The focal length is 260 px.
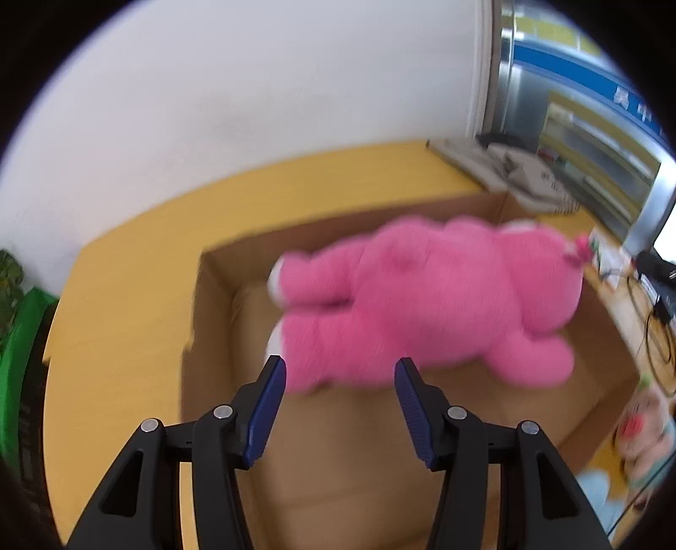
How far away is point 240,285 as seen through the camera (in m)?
0.33

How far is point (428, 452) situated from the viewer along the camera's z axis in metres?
0.07

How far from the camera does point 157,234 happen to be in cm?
46.9

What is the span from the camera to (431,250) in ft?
0.65

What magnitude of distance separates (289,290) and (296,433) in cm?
14.3

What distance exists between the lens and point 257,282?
0.33 meters

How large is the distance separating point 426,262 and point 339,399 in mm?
150

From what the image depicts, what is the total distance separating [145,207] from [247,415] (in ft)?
2.49

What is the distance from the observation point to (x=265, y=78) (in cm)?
44.0

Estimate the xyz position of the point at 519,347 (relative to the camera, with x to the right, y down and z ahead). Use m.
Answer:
(0.164, 0.051, 0.190)

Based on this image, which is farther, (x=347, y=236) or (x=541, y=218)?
(x=541, y=218)

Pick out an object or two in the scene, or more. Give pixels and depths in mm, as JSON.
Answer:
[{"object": "pink plush bear", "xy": [427, 305], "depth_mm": 186}, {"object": "yellow tabletop", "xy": [127, 296], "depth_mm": 360}]

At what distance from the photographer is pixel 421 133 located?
0.67 meters

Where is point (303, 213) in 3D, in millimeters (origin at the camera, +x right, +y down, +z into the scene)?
(-64, -141, 454)

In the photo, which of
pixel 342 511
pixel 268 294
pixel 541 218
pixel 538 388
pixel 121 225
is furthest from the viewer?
pixel 121 225

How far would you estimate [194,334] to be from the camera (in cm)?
20.8

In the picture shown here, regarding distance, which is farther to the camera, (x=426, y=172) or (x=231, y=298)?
(x=426, y=172)

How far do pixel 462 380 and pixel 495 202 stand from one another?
0.27 metres
